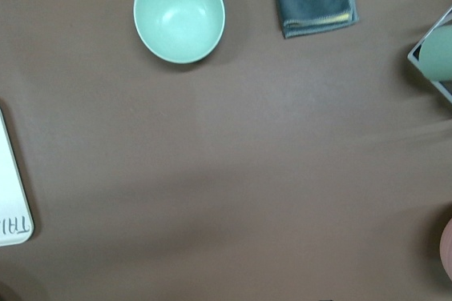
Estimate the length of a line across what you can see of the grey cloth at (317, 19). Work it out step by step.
Actual size ≈ 12.9 cm
Opposite edges: (280, 19), (357, 19)
Apparent size = 357 − 280 = 77 px
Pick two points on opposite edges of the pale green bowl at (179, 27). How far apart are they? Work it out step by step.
Actual size ≈ 12.9 cm
Opposite edges: (137, 32), (223, 32)
Apparent size = 223 − 137 = 86 px
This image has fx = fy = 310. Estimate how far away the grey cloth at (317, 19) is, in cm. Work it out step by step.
Distance = focal length × actual size / apparent size = 310 × 12.9 / 77 = 51.9 cm
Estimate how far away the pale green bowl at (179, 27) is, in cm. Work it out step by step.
Distance = focal length × actual size / apparent size = 310 × 12.9 / 86 = 46.5 cm
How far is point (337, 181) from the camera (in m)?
0.563
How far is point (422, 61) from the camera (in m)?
0.482
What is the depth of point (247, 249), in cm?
58.6
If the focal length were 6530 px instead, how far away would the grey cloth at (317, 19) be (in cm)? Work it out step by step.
Distance = focal length × actual size / apparent size = 6530 × 12.9 / 77 = 1094.0 cm
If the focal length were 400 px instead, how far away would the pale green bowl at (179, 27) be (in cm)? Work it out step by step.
Distance = focal length × actual size / apparent size = 400 × 12.9 / 86 = 60.0 cm
